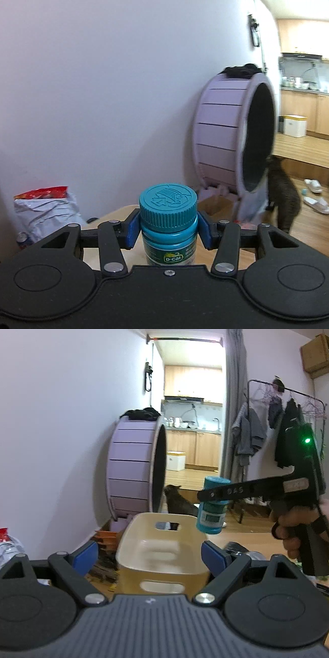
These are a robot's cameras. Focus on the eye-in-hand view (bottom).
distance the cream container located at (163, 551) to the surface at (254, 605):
13.8 in
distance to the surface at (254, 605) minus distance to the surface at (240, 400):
-67.0 in
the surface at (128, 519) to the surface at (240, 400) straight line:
65.9 in
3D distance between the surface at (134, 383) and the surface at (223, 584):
81.0 in
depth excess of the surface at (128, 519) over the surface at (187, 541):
33.8 in
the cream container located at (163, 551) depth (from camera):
15.4 in
